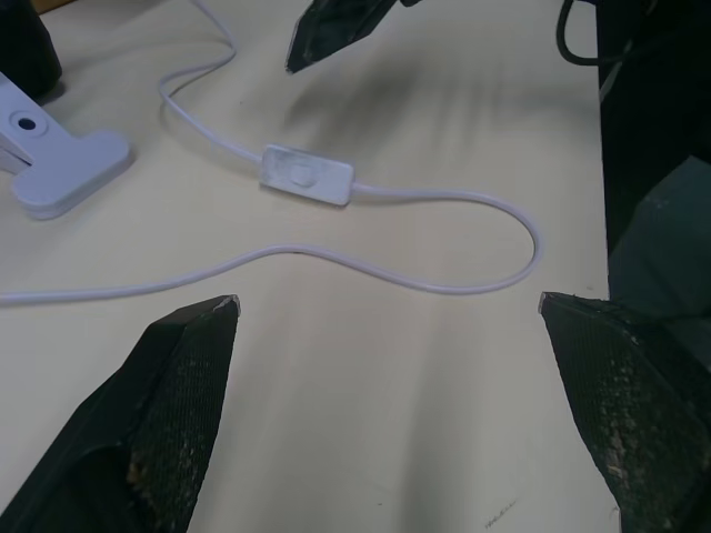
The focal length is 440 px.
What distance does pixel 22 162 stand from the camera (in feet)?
0.81

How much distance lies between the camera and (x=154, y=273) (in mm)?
214

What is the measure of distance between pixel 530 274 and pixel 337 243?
4.07 inches

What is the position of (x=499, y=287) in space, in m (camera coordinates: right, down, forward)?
(0.073, 0.010, 0.222)

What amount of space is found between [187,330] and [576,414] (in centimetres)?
7.7

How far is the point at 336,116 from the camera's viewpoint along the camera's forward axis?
0.32m

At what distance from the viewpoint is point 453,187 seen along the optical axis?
0.895 ft

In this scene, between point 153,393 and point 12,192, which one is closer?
point 153,393

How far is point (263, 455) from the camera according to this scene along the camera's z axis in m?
0.16

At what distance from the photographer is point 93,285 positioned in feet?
0.68

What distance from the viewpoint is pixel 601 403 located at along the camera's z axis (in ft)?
0.26

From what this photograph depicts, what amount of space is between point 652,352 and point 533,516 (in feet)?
0.39

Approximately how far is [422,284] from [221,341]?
14.1 centimetres

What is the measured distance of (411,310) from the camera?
211mm

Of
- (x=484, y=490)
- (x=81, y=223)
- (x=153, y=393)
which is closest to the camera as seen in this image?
(x=153, y=393)

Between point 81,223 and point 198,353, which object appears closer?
point 198,353

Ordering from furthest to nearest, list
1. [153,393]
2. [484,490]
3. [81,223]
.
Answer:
1. [81,223]
2. [484,490]
3. [153,393]

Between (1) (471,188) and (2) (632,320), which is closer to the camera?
(2) (632,320)

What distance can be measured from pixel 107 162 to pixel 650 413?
0.28 m

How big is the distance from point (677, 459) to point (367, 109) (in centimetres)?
30.2

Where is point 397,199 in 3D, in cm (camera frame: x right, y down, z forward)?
(2.5, -4.1, 26.2)

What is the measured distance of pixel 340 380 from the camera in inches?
7.28

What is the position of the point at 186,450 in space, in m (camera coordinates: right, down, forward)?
(-0.027, 0.030, 0.070)
